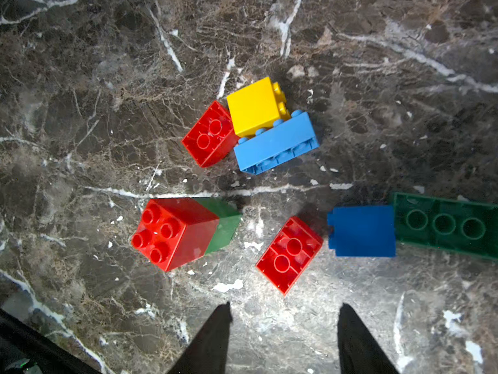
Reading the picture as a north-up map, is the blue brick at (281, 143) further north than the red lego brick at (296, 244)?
Yes.

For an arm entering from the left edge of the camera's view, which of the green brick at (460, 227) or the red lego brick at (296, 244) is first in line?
The red lego brick.

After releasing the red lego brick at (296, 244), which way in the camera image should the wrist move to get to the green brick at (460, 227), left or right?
Right.

